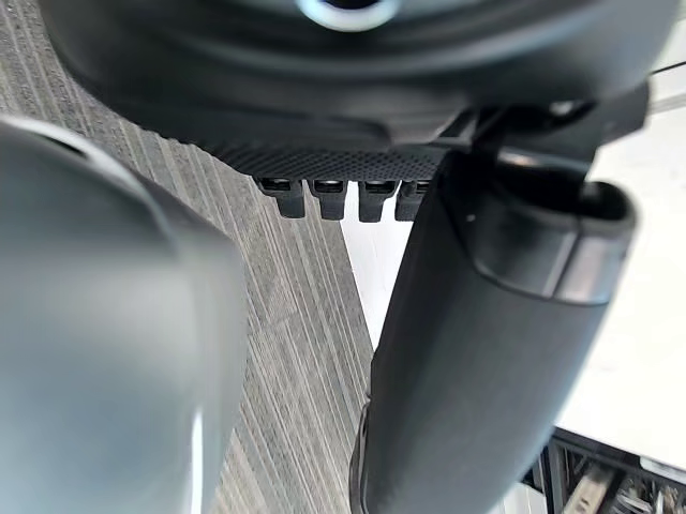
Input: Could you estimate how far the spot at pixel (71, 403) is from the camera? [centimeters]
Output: 8 centimeters
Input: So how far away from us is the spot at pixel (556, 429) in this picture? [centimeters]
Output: 48 centimeters
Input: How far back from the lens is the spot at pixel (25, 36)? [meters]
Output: 0.39 meters
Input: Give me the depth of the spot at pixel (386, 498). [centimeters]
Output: 6 centimeters
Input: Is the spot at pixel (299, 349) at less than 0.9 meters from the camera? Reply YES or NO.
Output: YES
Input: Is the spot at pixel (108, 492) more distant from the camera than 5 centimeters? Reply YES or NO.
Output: YES
